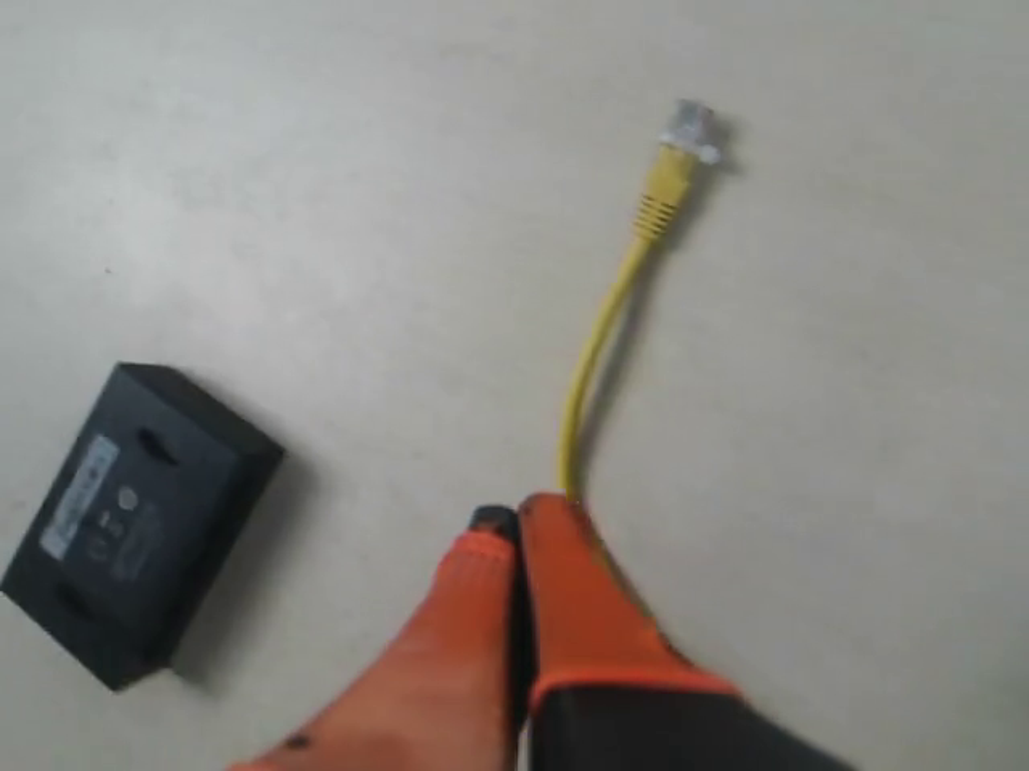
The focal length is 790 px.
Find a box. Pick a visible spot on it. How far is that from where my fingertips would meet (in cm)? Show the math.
Where the fingertips would meet: at (522, 574), depth ≈ 12.0 cm
Box: at (134, 518), depth ≈ 24.0 cm
Forward = object depth − fingertip depth = 24.0 − 12.0 = 12.0 cm
Right of the fingertips ≈ -11.5 cm
Down from the fingertips ≈ 1.6 cm
Straight-line distance = √(forward² + right² + down²) = √(12.0² + (-11.5)² + 1.6²) = 16.7 cm
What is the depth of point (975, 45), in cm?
21.3
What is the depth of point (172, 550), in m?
0.236
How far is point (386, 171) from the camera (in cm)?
25.5
